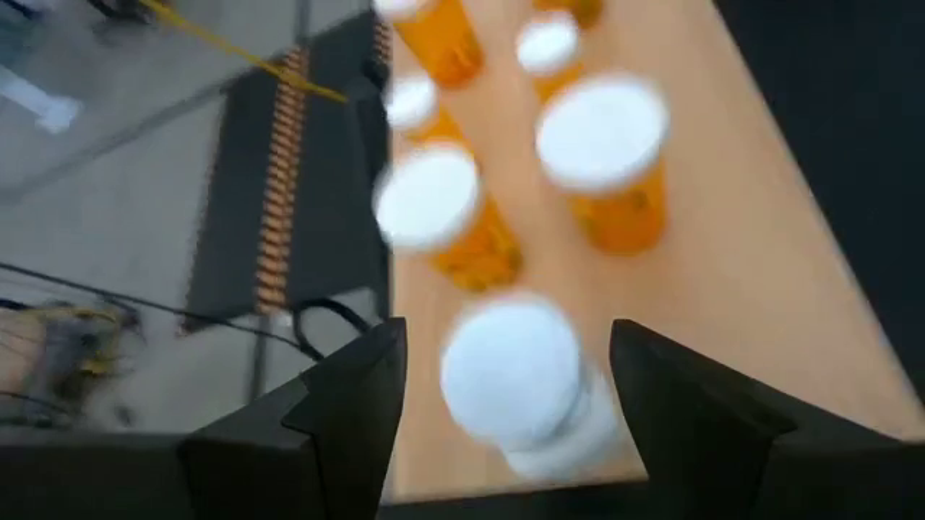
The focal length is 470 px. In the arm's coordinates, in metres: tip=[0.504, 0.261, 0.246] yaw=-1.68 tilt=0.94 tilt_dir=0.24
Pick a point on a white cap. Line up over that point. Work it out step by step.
White cap: at (601, 127)
Where the gripper would land: (534, 368)
Gap right in the image ≈ 0.028 m
Gap up in the image ≈ 0.087 m
Image right, in the arm's axes = (cos(yaw), sin(yaw)) = (cos(-1.68), sin(-1.68)) = (-0.109, -0.994)
Image up, in the arm's axes = (-sin(yaw), cos(yaw)) = (0.994, -0.109)
Move = gap right × image right + gap up × image up = 0.028 × (-0.109, -0.994) + 0.087 × (0.994, -0.109) = (0.083, -0.037) m
Target = tip + move = (0.504, 0.261) + (0.083, -0.037) = (0.587, 0.224) m
Distance to move = √(0.083² + (-0.037)²) = 0.091 m
Lined up before the move (within 0.02 m)? 0.091 ≥ 0.02, so no
